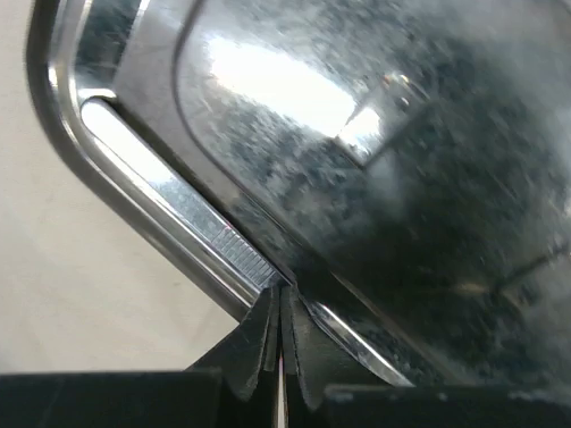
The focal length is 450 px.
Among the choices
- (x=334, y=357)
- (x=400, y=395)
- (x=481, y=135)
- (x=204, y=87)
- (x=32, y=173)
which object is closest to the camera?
(x=400, y=395)

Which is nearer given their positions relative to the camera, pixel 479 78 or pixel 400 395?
pixel 400 395

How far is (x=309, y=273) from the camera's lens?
0.455ft

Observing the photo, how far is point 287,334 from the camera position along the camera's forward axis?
99 millimetres

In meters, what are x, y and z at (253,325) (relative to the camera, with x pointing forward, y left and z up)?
(0.102, 0.007, -0.026)

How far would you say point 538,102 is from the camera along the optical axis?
97 millimetres

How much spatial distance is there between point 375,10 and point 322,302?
0.083m

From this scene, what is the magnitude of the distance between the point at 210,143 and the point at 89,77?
0.045 metres

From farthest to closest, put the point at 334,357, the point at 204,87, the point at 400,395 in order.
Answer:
the point at 204,87 → the point at 334,357 → the point at 400,395

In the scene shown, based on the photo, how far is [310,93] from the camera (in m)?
0.116

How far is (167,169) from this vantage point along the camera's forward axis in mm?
142

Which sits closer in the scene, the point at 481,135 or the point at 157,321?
the point at 481,135

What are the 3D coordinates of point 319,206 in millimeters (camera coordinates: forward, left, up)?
(129, -10, 2)

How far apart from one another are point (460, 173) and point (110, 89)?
10.5cm

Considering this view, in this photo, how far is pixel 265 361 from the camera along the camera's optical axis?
0.273 feet

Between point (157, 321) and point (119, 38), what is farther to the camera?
point (157, 321)

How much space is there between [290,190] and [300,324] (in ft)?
0.138

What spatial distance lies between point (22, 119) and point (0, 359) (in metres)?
0.187

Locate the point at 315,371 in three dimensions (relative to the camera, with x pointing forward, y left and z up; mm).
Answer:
(75, -5, -27)

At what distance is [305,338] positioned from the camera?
0.307 feet

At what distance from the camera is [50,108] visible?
14.7 cm

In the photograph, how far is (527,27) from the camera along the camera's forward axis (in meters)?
0.091

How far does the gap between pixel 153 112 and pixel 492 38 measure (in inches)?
3.67
